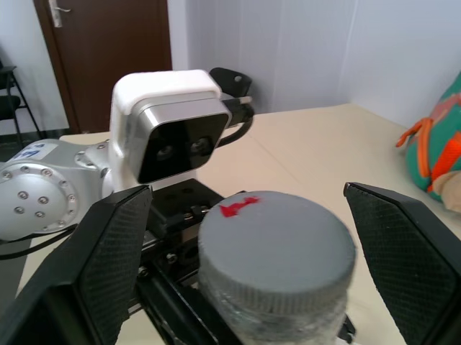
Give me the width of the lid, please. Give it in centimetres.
4.6
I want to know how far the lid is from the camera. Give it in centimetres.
7.7
